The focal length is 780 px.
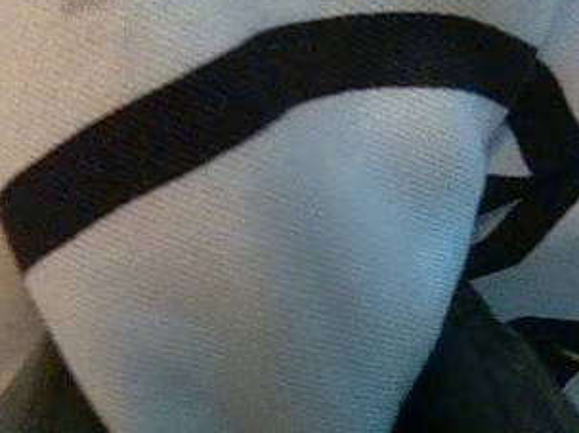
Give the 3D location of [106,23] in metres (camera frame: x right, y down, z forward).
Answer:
(-0.014, -0.014, 0.057)

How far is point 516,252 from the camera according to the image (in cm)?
8.9

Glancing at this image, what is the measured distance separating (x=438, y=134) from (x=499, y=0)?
0.012 meters

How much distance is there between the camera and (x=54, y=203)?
0.059 metres

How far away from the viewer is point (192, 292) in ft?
0.195

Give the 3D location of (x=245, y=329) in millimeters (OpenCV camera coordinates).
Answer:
(-3, 9, 60)

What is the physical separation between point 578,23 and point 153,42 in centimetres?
4.1

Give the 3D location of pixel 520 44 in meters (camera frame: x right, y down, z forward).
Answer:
(0.020, -0.015, 0.070)

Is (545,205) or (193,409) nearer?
(193,409)

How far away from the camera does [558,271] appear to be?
92mm

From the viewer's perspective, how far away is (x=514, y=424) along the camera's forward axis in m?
0.063

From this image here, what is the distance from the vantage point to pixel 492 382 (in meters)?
0.066

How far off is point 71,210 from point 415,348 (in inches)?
1.21

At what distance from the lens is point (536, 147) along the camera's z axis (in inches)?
3.15

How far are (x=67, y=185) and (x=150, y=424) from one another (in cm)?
2.1

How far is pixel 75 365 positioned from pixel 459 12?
0.043m

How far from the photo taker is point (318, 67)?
6.1 centimetres

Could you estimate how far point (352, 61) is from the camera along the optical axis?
0.205ft
